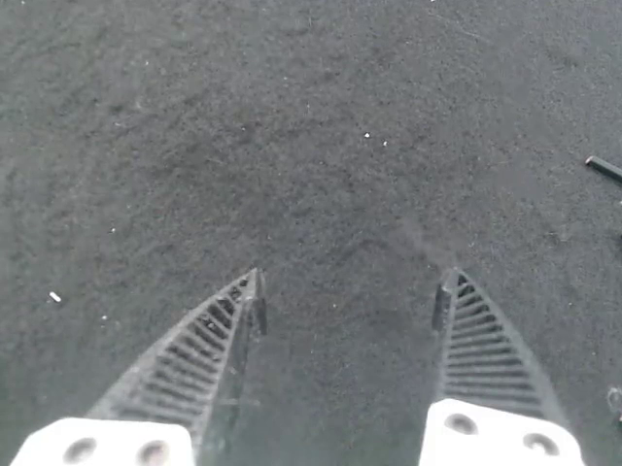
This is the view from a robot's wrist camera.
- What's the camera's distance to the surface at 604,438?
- 168 mm.
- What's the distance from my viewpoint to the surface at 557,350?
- 177 mm.
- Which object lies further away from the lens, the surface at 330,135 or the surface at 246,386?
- The surface at 330,135.
